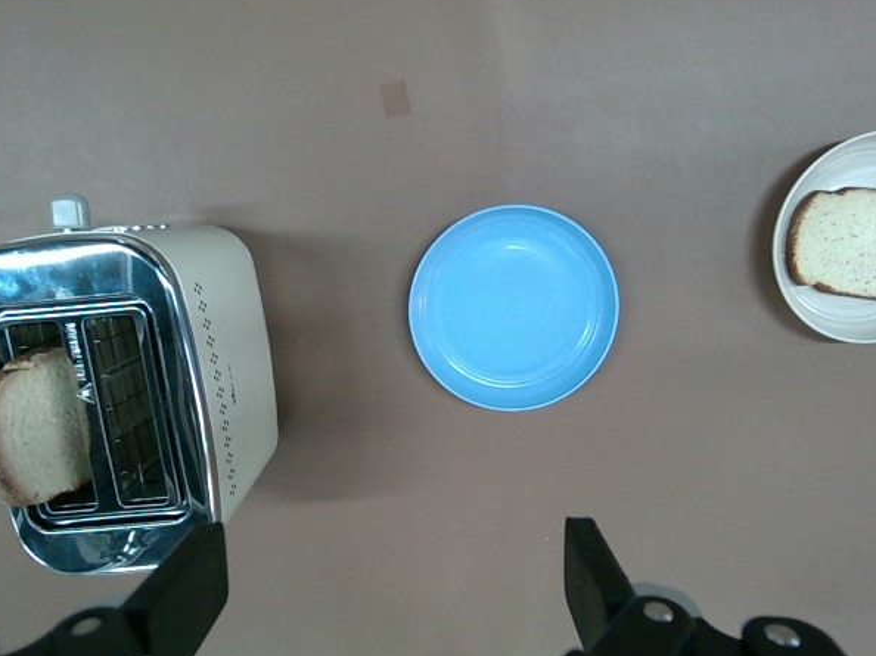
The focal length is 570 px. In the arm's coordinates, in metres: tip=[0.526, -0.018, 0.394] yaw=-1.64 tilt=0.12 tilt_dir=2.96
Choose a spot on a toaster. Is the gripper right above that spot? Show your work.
Toaster: pixel (154, 308)
Going straight down, the gripper lands at: (429, 295)
Gap right in the image ≈ -0.181 m
Gap up in the image ≈ 0.024 m, ignoring height (the point only appears below the landing spot because of the viewpoint)
Image right, in the arm's axes = (cos(yaw), sin(yaw)) = (cos(-1.64), sin(-1.64)) = (-0.069, -0.998)
Image up, in the arm's axes = (-sin(yaw), cos(yaw)) = (0.998, -0.069)
Move = gap right × image right + gap up × image up = -0.181 × (-0.069, -0.998) + 0.024 × (0.998, -0.069) = (0.036, 0.179) m
Goal = tip + move = (0.526, -0.018) + (0.036, 0.179) = (0.562, 0.161) m
Distance to move = √(0.036² + 0.179²) = 0.183 m
Lined up (within 0.02 m)? 0.183 ≥ 0.02, so no
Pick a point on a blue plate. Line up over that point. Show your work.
Blue plate: pixel (513, 304)
Going straight down, the gripper lands at: (429, 295)
Gap right in the image ≈ 0.081 m
Gap up in the image ≈ -0.011 m
Image right, in the arm's axes = (cos(yaw), sin(yaw)) = (cos(-1.64), sin(-1.64)) = (-0.069, -0.998)
Image up, in the arm's axes = (-sin(yaw), cos(yaw)) = (0.998, -0.069)
Move = gap right × image right + gap up × image up = 0.081 × (-0.069, -0.998) + (-0.011) × (0.998, -0.069) = (-0.017, -0.080) m
Goal = tip + move = (0.526, -0.018) + (-0.017, -0.080) = (0.509, -0.098) m
Distance to move = √((-0.017)² + (-0.080)²) = 0.082 m
Lined up to begin with (within 0.02 m)? 0.082 ≥ 0.02, so no
